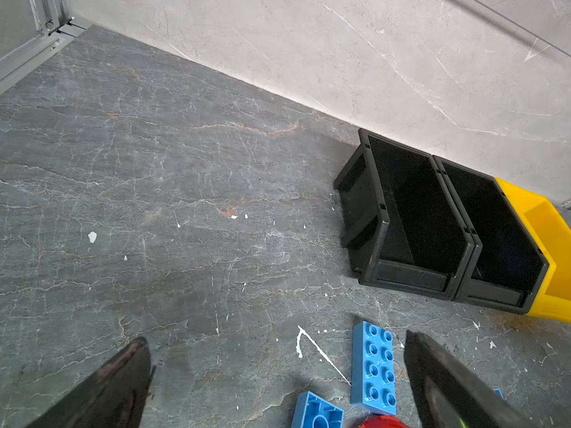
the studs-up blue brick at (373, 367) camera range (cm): 24.0
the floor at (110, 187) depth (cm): 26.1
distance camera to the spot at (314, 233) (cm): 32.3
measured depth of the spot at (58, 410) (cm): 6.1
